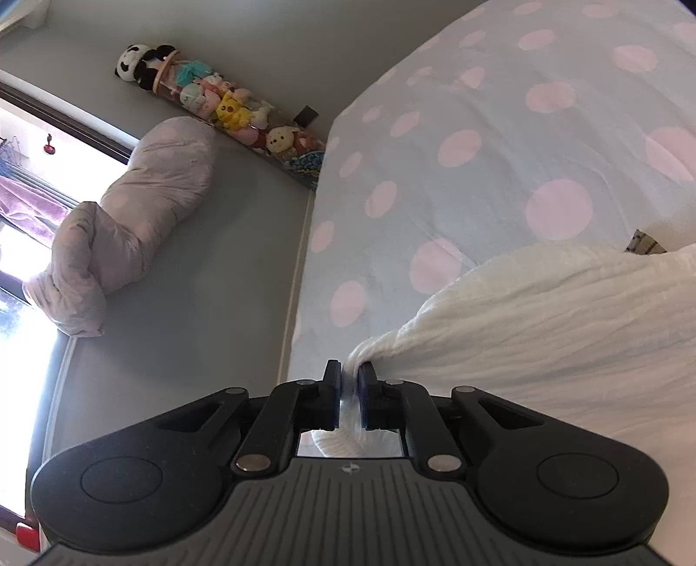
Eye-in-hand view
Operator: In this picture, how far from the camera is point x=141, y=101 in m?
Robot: 1.211
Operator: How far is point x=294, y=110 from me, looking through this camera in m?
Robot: 1.630
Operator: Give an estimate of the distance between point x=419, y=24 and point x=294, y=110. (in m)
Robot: 0.853
